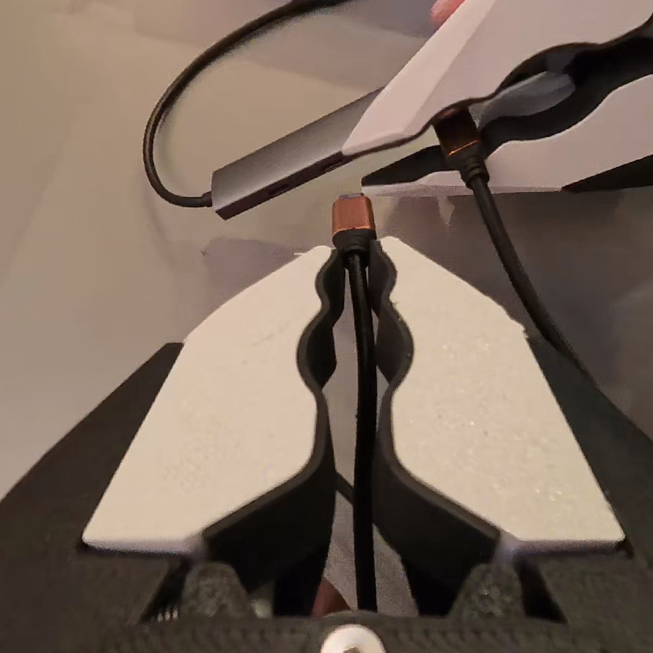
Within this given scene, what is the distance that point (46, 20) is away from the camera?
25.1 centimetres

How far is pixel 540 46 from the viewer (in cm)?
13.3

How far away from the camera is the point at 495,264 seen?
8.26 inches

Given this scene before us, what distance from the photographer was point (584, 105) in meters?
0.146

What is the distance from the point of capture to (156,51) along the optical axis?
0.244 meters

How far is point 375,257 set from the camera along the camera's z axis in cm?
11.8

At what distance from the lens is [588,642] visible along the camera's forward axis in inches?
2.01

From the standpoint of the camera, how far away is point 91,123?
23.7 cm

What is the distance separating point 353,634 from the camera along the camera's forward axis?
0.176 ft
